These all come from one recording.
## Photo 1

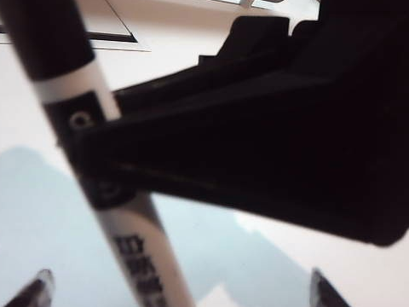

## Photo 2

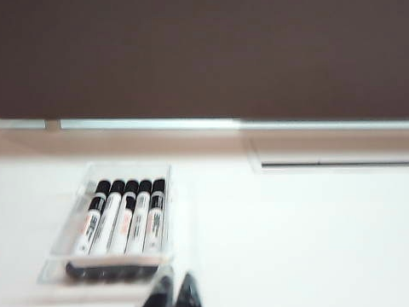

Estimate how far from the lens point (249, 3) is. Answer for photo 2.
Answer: Approximately 536 mm.
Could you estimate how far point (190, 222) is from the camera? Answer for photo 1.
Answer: I'd estimate 297 mm.
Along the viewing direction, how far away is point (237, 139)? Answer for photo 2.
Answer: That's 617 mm.
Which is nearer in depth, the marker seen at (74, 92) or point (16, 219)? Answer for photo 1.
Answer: Looks like the marker seen at (74, 92).
